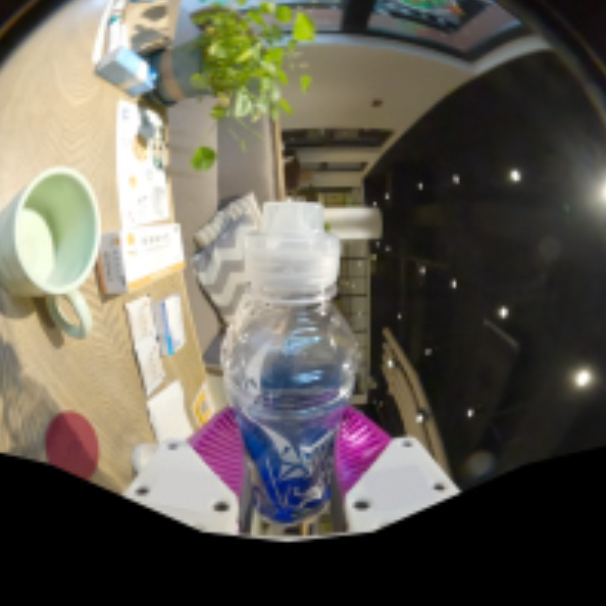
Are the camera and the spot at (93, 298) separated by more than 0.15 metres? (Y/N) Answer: Y
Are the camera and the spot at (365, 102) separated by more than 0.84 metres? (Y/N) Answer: Y
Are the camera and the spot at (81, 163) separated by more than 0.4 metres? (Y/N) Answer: N
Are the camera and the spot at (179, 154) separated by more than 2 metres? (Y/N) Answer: N
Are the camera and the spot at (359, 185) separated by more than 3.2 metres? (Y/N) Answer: Y
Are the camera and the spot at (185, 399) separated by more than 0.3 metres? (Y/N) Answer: Y
